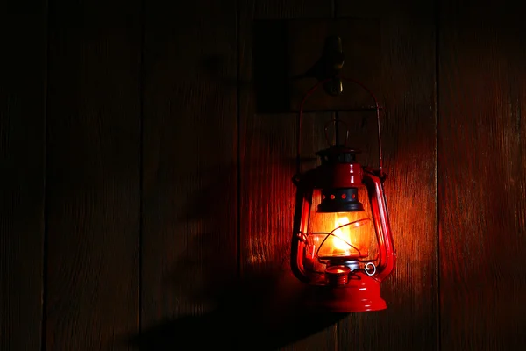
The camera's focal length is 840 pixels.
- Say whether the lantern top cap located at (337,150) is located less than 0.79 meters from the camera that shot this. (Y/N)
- N
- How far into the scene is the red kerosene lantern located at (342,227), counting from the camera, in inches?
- 47.6 inches
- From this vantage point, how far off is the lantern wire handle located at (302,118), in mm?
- 1279 millimeters
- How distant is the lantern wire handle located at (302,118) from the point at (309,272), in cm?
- 24.2 centimeters
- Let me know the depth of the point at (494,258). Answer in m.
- 1.266 meters
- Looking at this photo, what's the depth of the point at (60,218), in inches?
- 50.6 inches
